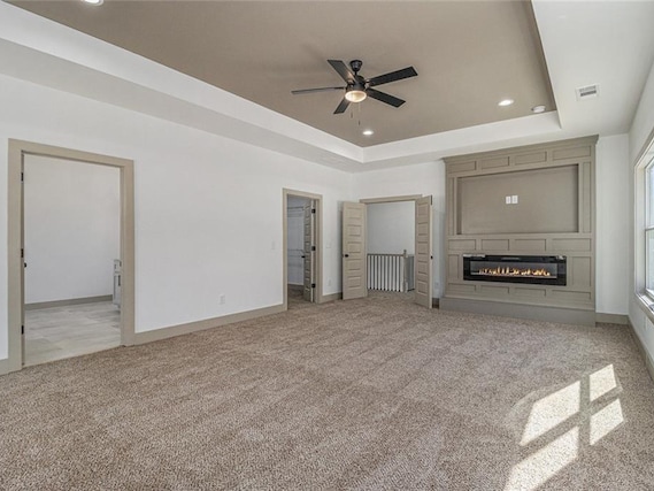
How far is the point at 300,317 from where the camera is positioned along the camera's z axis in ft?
18.8

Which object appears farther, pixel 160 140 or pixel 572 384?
pixel 160 140

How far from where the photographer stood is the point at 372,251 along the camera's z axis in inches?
410

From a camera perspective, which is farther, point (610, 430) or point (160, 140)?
point (160, 140)

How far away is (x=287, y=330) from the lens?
492 centimetres

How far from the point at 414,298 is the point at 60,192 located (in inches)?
286

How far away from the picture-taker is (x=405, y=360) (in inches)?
143

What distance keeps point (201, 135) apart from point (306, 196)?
2.37m

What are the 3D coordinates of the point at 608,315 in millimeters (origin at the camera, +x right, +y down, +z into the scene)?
(4166, 1037, 5275)

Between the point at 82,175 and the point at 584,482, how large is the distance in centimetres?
848

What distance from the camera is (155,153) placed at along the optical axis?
14.7 ft

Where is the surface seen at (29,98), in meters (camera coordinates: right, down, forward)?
(-2.90, -1.43, 3.47)

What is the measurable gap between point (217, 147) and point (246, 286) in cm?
216

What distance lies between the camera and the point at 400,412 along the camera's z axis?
256cm

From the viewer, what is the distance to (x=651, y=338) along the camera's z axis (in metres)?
3.37

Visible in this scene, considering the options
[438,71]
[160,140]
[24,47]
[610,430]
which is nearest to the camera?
[610,430]

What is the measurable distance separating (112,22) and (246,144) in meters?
2.74

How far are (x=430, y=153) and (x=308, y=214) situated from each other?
2.67m

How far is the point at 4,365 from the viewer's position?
10.9 ft

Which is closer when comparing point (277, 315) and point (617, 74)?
point (617, 74)

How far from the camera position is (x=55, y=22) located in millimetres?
2977

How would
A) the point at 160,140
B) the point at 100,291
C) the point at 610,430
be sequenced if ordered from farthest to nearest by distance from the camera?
1. the point at 100,291
2. the point at 160,140
3. the point at 610,430

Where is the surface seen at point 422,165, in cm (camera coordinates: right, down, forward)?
(189, -159, 705)
